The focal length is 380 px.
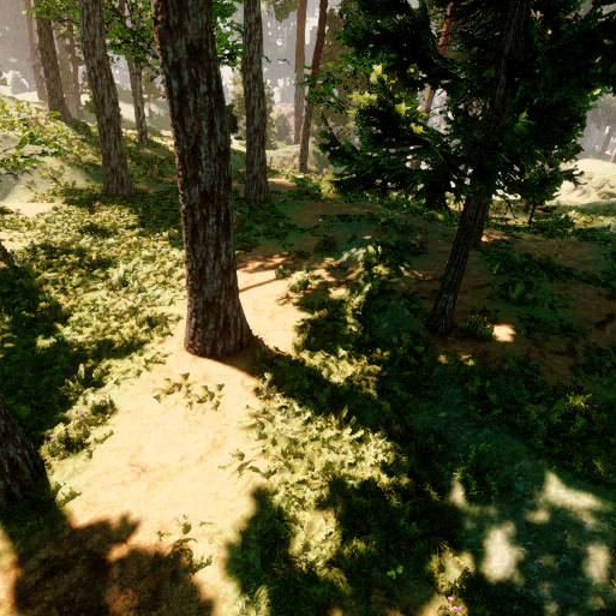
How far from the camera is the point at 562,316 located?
29.5 feet

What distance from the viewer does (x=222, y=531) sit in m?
5.03

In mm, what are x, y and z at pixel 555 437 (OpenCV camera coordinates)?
(3496, 1816, 5286)

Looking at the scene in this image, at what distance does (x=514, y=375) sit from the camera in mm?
6904

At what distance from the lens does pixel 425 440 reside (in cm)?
620

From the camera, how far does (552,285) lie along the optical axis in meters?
10.7

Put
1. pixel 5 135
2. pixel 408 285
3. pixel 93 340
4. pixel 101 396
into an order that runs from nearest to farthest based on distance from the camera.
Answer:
pixel 101 396
pixel 93 340
pixel 408 285
pixel 5 135

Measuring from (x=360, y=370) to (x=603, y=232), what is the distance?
16969 mm

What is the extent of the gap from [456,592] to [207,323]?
19.2ft

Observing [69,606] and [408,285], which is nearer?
[69,606]

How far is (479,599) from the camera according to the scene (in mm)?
4122

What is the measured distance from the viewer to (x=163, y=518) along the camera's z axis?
17.2 feet

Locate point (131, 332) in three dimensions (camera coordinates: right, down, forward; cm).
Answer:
(-392, 51, 894)

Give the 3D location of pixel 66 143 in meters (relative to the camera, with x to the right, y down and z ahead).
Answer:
(-12.92, -8.93, 21.19)

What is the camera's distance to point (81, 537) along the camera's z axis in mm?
5144

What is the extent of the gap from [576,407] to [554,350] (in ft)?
8.33

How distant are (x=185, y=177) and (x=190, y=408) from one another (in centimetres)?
399

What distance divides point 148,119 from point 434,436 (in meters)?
69.6

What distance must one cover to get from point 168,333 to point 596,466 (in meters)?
8.19

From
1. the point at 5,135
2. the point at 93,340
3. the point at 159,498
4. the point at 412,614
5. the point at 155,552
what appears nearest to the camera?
the point at 412,614

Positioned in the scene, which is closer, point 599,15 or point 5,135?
point 599,15

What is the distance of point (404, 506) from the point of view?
203 inches

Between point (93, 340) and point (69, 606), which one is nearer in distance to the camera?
point (69, 606)
